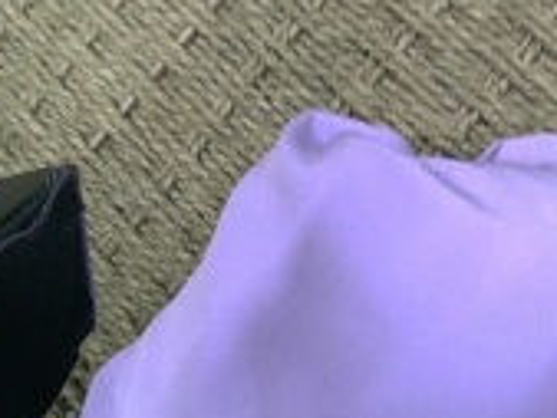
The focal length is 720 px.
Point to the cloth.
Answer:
[416,340]

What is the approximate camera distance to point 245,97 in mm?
197

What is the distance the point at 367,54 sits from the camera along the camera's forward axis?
0.187 metres

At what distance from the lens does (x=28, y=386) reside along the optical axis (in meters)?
0.083

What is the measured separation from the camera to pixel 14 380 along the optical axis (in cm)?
8.0

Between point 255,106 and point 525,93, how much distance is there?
7.2 cm

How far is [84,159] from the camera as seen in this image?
8.34 inches

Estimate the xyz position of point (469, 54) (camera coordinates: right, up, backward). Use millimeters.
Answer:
(50, 40, -180)

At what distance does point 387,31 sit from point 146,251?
8.9 cm

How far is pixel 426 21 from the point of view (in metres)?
0.182

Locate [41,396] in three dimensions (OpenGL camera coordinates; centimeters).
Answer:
(-2.6, -2.1, -8.5)

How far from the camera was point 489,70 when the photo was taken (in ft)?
0.588

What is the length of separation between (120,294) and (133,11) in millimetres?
79

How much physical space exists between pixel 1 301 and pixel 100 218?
13.3cm

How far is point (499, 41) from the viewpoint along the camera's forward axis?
0.177m
